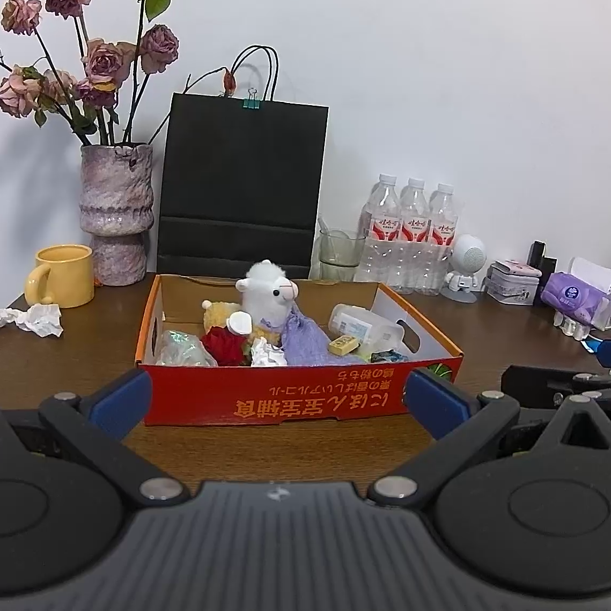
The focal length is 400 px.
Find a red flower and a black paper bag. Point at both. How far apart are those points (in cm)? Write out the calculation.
Red flower: at (224, 347), depth ≈ 43.1 cm
Black paper bag: at (242, 188), depth ≈ 62.5 cm
Difference across the image ≈ 21.6 cm
Depth difference = 62.5 - 43.1 = 19.4 cm
Straight-line distance = sqrt(difference across the image^2 + depth difference^2) = sqrt(21.6^2 + 19.4^2) = 29.0 cm
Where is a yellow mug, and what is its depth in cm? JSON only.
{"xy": [62, 276], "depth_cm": 53.4}
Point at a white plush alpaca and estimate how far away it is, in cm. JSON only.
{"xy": [269, 292], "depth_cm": 43.9}
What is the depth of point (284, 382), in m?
0.35
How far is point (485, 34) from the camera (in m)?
0.66
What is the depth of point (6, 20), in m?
0.40
